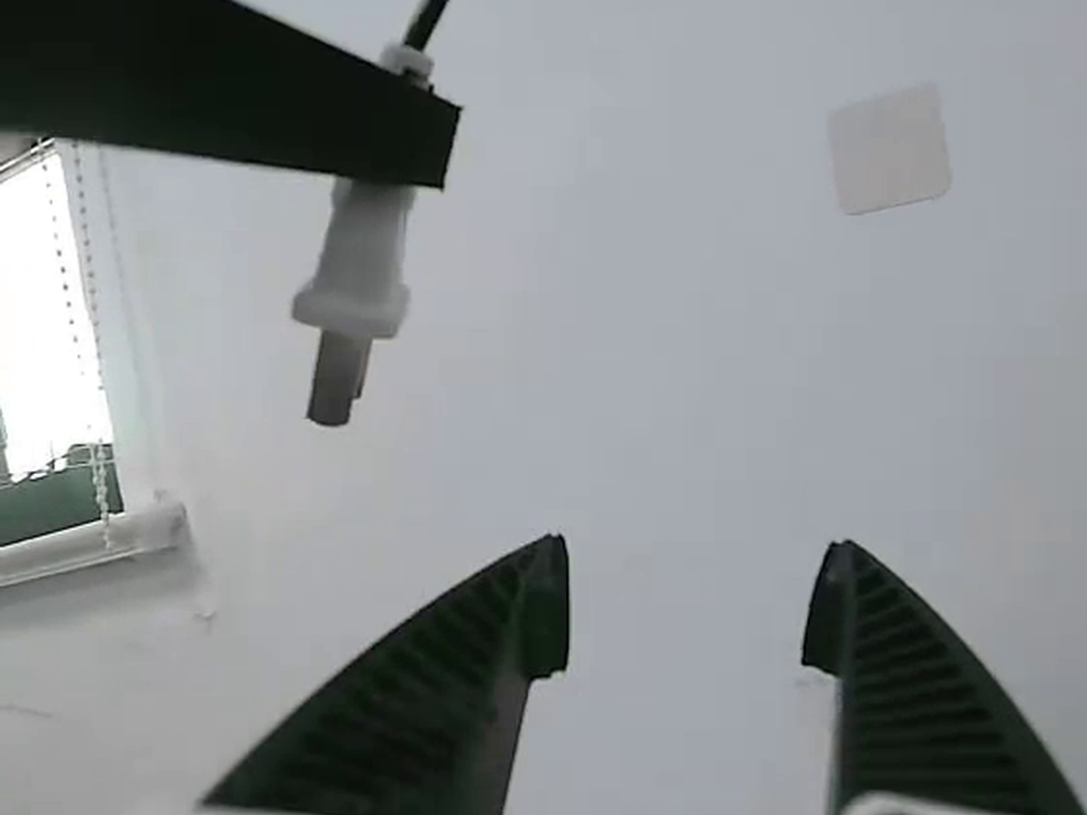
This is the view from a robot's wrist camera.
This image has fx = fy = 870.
The vector from the held plug located at (354,299) to the white square located at (891,148) has a length of 0.371 m.
The breadth of the white square is about 0.054 m.
The z-distance from the camera to the white square is 0.431 m.
